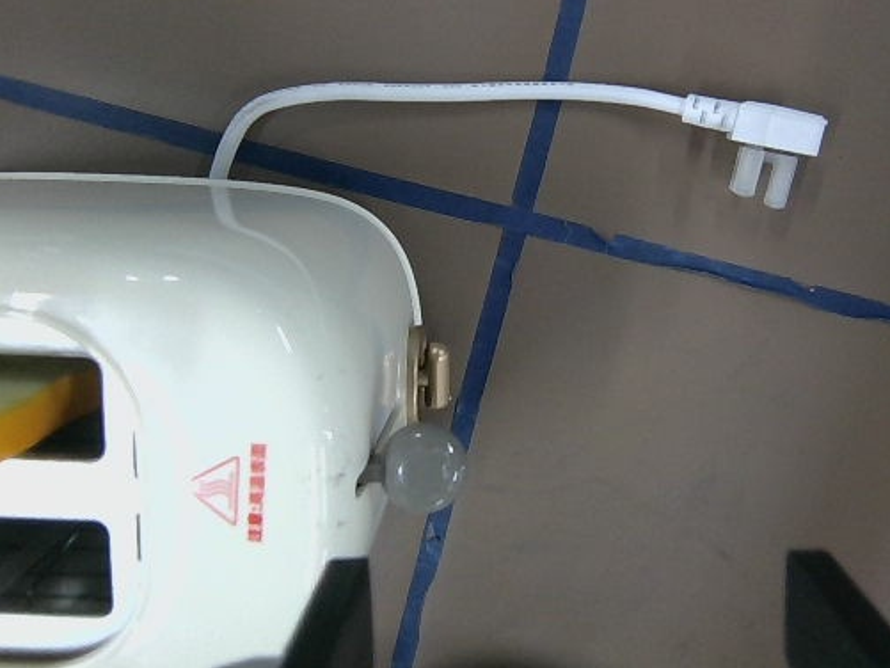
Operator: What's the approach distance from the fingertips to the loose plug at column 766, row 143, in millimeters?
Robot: 167 mm.
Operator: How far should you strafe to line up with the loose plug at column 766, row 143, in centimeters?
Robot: 8.5 cm to the right.
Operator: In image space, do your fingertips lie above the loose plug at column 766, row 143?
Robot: No.
